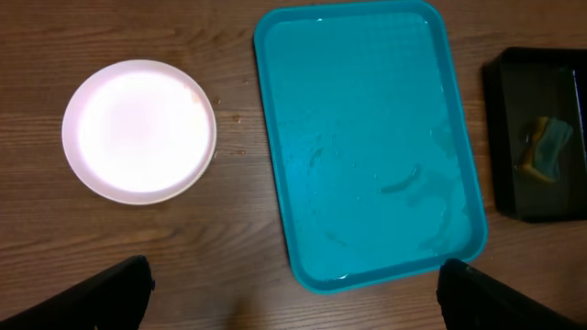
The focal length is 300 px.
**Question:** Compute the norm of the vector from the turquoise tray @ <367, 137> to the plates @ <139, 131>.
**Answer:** 12.6 inches.

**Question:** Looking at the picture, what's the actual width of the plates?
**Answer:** 7.3 inches.

